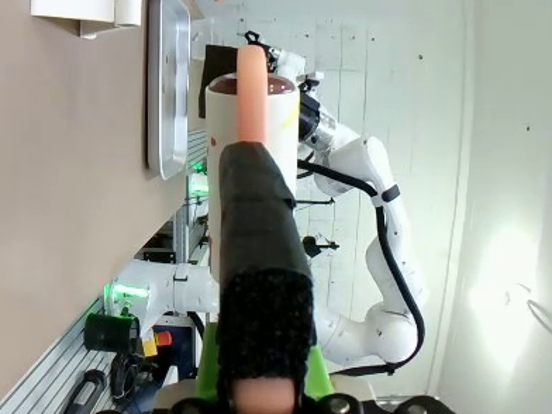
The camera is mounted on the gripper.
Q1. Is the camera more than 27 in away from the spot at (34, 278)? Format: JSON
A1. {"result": false}

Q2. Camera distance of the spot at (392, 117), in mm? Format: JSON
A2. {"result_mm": 4112}

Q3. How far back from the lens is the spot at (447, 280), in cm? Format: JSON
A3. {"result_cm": 428.1}

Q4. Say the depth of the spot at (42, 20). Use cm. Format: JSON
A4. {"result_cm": 43.3}

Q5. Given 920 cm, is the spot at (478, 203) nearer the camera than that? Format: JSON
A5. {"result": true}

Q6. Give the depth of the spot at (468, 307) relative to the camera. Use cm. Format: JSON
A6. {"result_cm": 382.0}

